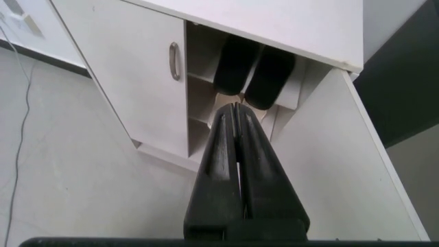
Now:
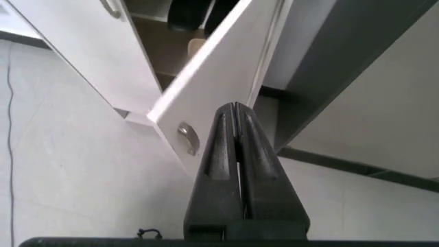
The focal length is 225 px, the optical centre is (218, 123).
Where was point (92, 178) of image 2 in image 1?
[97, 205]
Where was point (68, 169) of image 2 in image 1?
[74, 193]
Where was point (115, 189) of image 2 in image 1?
[119, 219]
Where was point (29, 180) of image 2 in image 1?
[31, 201]
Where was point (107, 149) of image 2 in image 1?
[116, 177]
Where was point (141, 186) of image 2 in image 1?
[146, 219]
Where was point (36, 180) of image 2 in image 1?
[39, 202]
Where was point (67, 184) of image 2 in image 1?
[70, 209]
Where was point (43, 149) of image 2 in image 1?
[51, 169]
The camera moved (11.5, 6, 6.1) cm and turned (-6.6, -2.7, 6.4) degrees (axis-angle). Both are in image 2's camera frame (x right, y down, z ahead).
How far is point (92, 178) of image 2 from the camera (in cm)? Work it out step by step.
Match in image 1: (97, 205)
Lens distortion: small
With the camera's turn undone = (97, 205) rotated by (6.6, 2.7, -6.4) degrees = (122, 187)
Parallax in x = 122 - 92 = 30 px
Pixels from centre = 122 - 218 = -96 px
Depth = (focal length × move right - pixels from centre × move ahead) / parallax = (225 × 11.5 - (-96) × 6.1) / 30 = (2587.5 - (-585.6)) / 30 = 3173.1 / 30 = 105.8 cm
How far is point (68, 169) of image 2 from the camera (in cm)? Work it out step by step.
Match in image 1: (74, 193)
Lens distortion: small
With the camera's turn undone = (74, 193) rotated by (6.6, 2.7, -6.4) degrees = (99, 178)
Parallax in x = 99 - 68 = 31 px
Pixels from centre = 99 - 218 = -119 px
Depth = (focal length × move right - pixels from centre × move ahead) / parallax = (225 × 11.5 - (-119) × 6.1) / 31 = (2587.5 - (-725.9)) / 31 = 3313.4 / 31 = 106.9 cm
